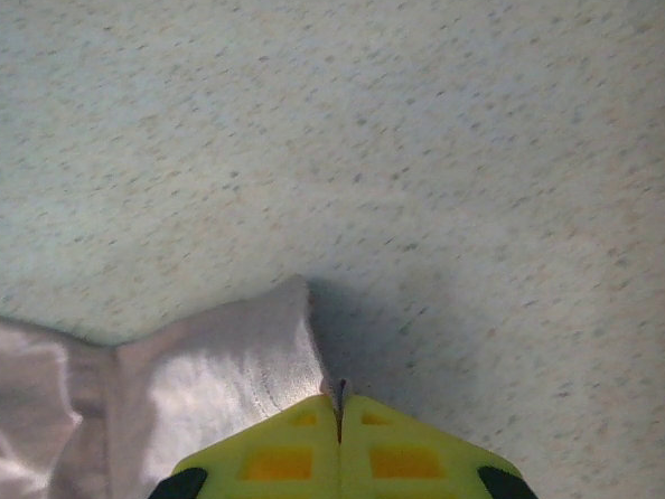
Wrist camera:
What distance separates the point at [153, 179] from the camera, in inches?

10.4 inches

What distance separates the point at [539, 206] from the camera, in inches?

8.6 inches

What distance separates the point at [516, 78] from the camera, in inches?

8.9 inches

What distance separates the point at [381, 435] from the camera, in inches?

2.9 inches

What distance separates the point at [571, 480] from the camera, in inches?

8.0 inches

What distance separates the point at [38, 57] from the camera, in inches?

11.4 inches

